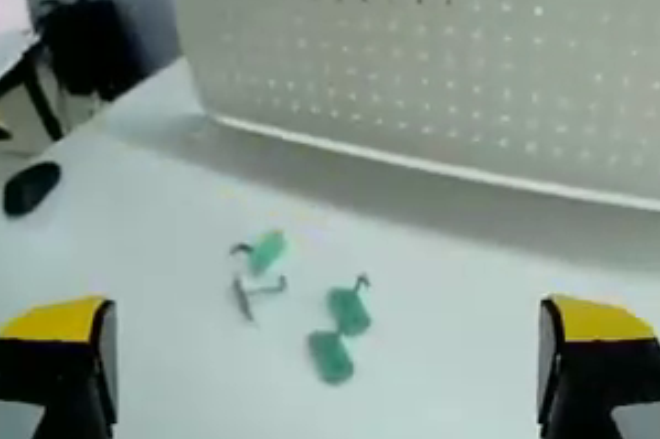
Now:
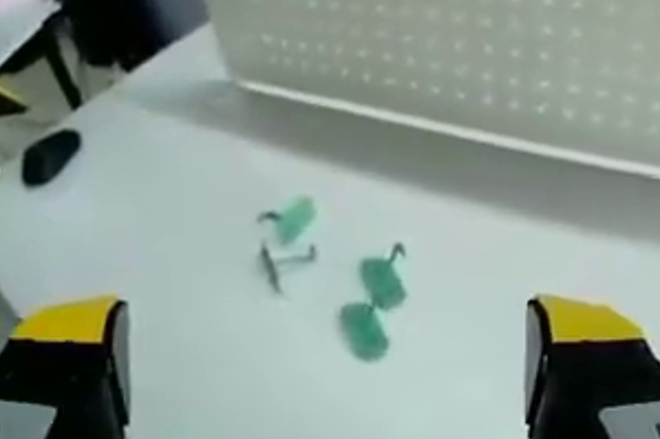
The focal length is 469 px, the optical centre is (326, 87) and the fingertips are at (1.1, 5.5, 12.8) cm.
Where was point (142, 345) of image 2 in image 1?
[129, 349]
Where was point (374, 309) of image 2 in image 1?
[340, 337]
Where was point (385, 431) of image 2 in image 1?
out of view
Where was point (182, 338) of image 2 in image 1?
[159, 363]
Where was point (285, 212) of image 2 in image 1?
[257, 245]
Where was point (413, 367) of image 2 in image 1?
[381, 391]
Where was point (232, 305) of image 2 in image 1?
[206, 333]
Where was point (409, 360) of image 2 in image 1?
[376, 385]
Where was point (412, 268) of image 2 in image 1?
[375, 297]
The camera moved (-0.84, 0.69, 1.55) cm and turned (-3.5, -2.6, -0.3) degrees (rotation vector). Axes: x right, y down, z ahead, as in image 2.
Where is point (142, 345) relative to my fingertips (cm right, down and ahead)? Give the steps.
Match in image 1: (129, 349)
Lens distortion: too large to triangulate
Depth by eye ≈ 29.3 cm
Right of the camera ≈ -13.8 cm
Down from the camera ≈ 19.4 cm
From the fingertips = (right, down, depth) - fingertips = (-13.8, 19.4, 29.3) - (1.1, 5.5, 12.8) = (-14.9, 13.9, 16.5) cm
Would the fingertips close on that exact spot? no
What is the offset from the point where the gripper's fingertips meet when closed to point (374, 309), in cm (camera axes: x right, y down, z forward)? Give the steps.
Match in image 1: (340, 337)
Lens distortion: too large to triangulate
Depth by eye ≈ 29.9 cm
Right of the camera ≈ 3.3 cm
Down from the camera ≈ 15.5 cm
From the fingertips = (right, down, depth) - fingertips = (3.3, 15.5, 29.9) - (1.1, 5.5, 12.8) = (2.2, 10.0, 17.1) cm
Would the fingertips close on that exact spot? no
